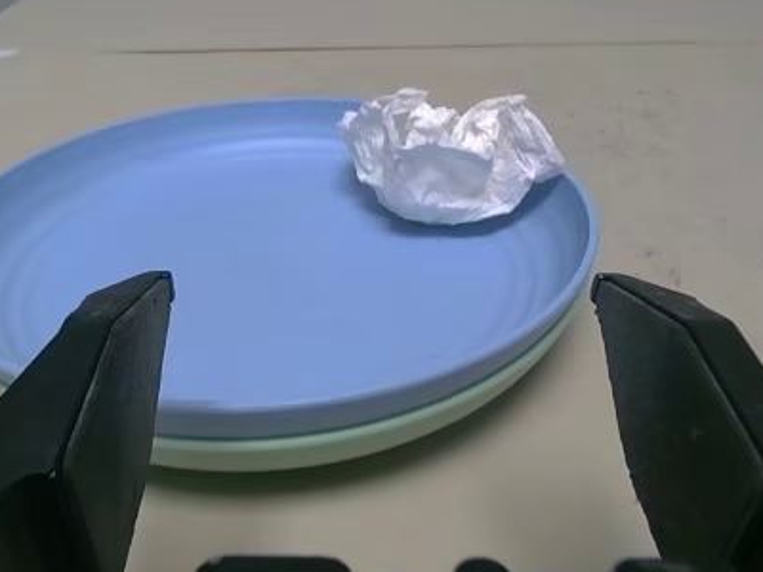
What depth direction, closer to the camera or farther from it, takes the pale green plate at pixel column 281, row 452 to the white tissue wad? farther
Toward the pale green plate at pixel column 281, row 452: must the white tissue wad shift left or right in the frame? left
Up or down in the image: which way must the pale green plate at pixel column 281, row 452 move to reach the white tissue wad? up
